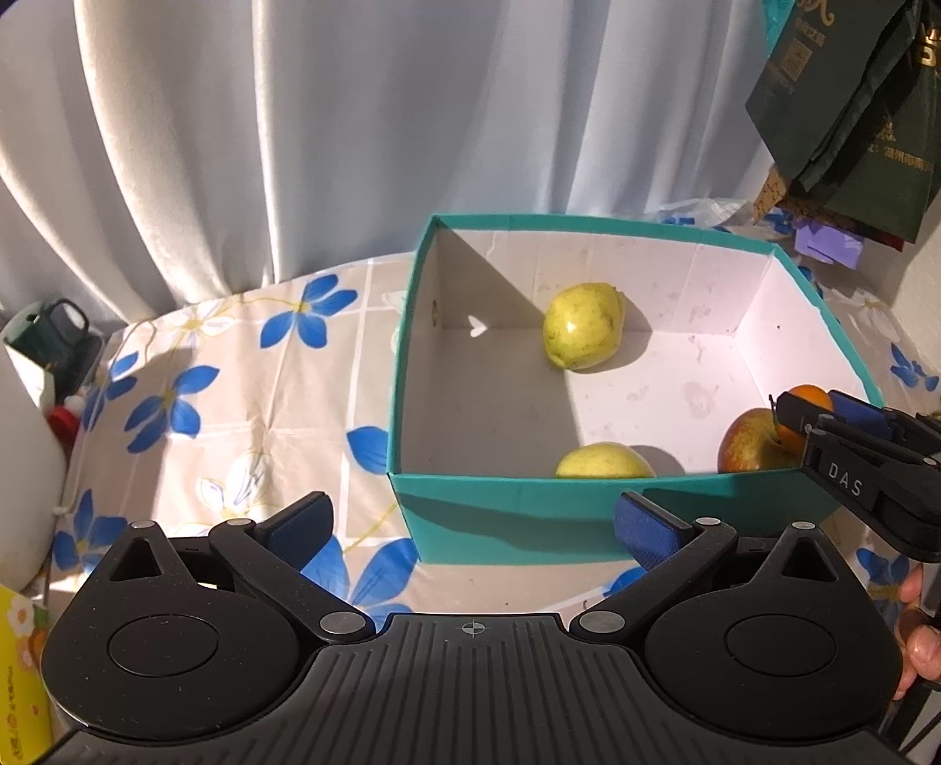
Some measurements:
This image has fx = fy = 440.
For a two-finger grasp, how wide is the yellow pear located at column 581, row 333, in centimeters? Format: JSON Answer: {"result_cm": 6.1}
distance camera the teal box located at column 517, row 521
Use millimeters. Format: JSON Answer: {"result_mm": 188}
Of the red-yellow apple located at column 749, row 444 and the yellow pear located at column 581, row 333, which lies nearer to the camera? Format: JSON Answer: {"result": "red-yellow apple"}
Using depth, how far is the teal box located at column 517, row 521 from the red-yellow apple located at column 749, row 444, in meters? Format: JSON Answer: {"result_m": 0.160}
